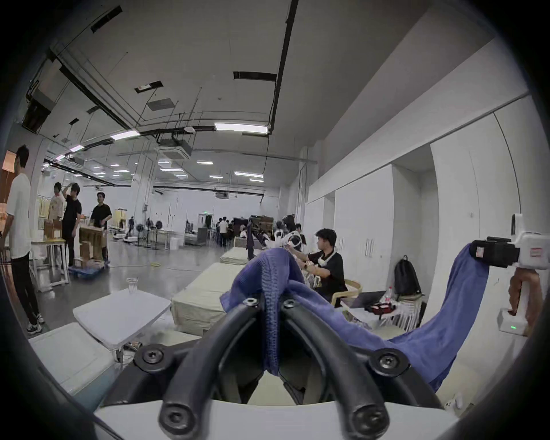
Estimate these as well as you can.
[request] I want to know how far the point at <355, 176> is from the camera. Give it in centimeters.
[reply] 269.9 cm
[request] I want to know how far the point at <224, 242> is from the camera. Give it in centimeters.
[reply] 750.4 cm
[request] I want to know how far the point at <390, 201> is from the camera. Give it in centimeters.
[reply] 179.9 cm
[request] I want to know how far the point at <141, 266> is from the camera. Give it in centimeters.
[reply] 307.7 cm
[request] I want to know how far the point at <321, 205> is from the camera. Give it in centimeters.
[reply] 437.3 cm
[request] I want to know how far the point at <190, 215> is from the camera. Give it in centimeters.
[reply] 713.8 cm
